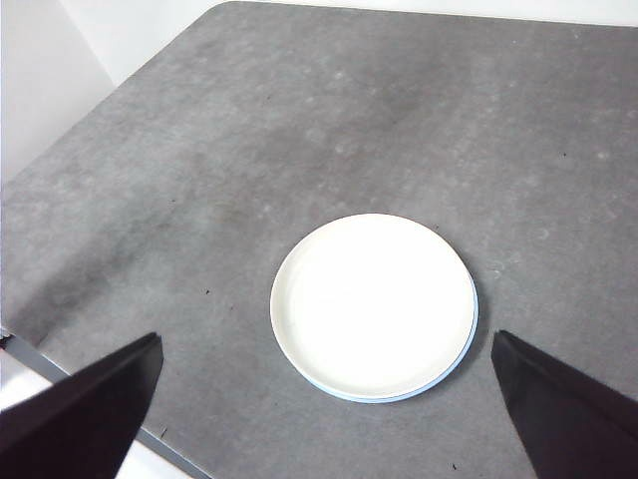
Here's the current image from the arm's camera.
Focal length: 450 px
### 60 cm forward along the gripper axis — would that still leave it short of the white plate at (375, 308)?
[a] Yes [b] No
b

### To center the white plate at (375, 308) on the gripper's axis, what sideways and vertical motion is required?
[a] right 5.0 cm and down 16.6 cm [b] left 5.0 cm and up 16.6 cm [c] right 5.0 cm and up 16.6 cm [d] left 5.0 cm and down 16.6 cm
a

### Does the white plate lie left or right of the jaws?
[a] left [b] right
b

